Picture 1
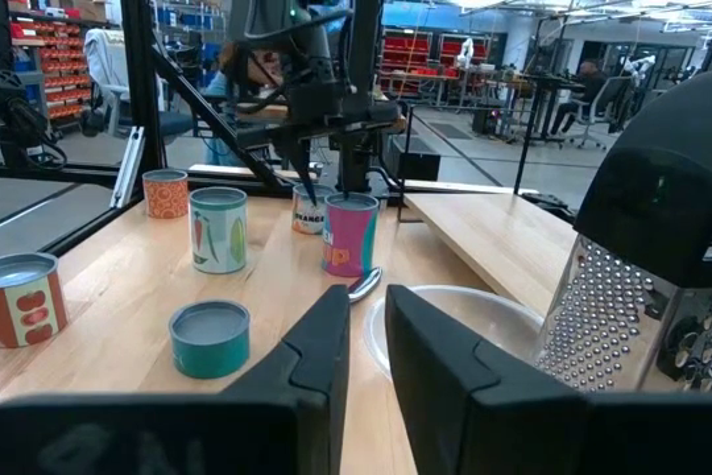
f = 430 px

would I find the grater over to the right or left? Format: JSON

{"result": "right"}

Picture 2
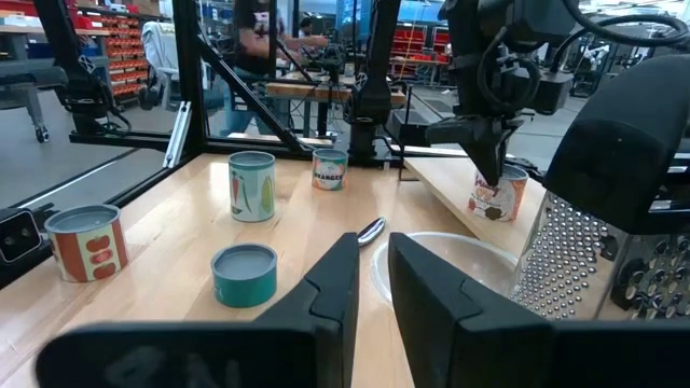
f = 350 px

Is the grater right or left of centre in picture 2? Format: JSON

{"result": "right"}

